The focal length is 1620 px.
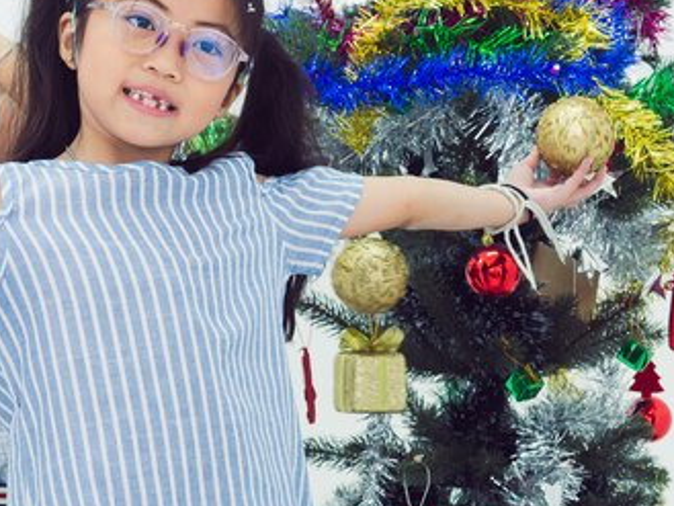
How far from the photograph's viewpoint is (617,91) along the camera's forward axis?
1385mm

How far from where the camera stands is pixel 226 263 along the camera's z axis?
1082 mm

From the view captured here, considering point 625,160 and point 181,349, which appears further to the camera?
point 625,160

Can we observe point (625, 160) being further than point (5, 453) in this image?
Yes

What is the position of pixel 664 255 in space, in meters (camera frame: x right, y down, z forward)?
(0.30, 0.00, 1.47)

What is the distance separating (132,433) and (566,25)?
0.59 metres

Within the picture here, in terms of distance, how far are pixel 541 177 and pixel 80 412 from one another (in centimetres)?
48

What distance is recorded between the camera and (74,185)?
1056mm

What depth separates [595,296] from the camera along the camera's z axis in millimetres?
1516

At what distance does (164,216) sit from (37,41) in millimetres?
184

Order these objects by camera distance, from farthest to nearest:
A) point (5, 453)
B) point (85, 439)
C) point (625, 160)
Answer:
point (625, 160) → point (5, 453) → point (85, 439)

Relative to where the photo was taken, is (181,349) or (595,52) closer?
(181,349)

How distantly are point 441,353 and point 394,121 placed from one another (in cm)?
22

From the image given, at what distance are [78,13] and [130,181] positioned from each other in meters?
0.13

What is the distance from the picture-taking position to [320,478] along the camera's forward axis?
2.07 metres

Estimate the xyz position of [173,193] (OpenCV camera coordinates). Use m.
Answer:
(-0.11, -0.04, 1.09)

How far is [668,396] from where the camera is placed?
220cm

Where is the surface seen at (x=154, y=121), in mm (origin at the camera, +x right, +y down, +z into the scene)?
(-121, -87, 1082)

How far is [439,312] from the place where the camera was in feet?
4.79

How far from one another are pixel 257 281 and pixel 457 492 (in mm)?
502

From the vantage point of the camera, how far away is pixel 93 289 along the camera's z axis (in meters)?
1.02

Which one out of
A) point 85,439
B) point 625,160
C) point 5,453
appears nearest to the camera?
point 85,439

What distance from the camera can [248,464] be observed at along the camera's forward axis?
1.05 meters
